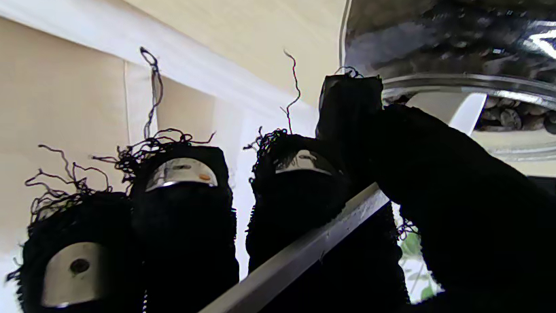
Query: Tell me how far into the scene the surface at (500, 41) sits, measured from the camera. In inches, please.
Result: 4.7 inches
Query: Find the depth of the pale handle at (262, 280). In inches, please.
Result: 2.9 inches
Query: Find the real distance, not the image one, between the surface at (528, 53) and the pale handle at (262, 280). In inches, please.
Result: 4.4 inches
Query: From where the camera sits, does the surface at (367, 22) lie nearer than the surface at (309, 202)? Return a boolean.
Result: False
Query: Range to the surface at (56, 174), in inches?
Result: 13.7 inches
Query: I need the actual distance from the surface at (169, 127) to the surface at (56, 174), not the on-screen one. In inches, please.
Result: 5.2 inches
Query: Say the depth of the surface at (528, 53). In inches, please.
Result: 4.7 inches
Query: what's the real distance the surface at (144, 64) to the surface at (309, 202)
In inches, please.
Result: 15.6 inches
